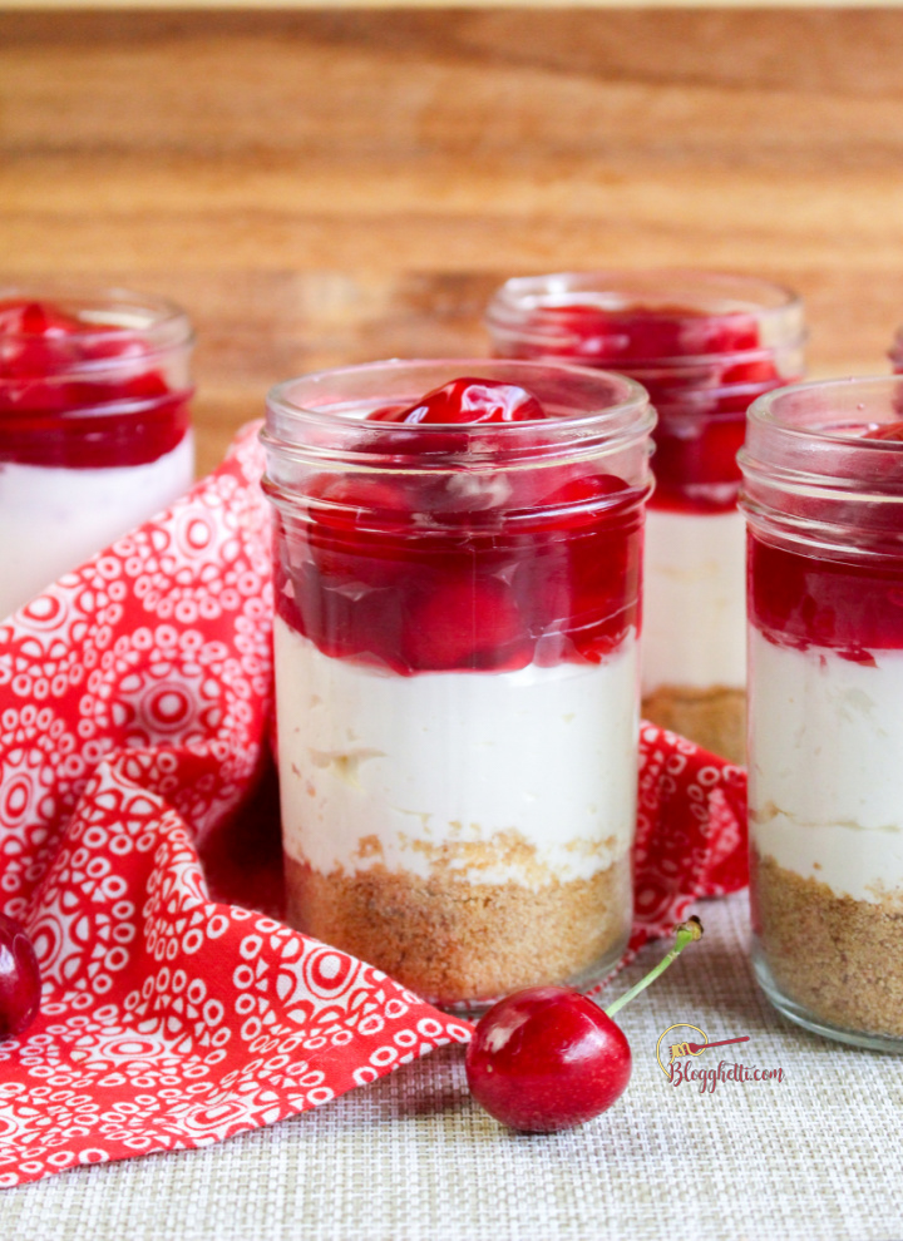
At its longest, the jar rim located at 369,391 measures roughly 70 millimeters.
A string stretched from the whole red cherry located at 556,1053 to the jar rim located at 369,391 would measure 137 millimeters.
For the dessert in a jar located at 459,666, the width is 62 millimeters.
The true width of the whole red cherry located at 556,1053 is 23 millimeters.
The maximum extent of the dessert in a jar located at 459,666 is roughly 111 millimeters.
The distance between the lens and the white cream cheese layer located at 458,767 is 391 millimeters.
The width of the red cherry topping located at 463,550 is 60 millimeters.
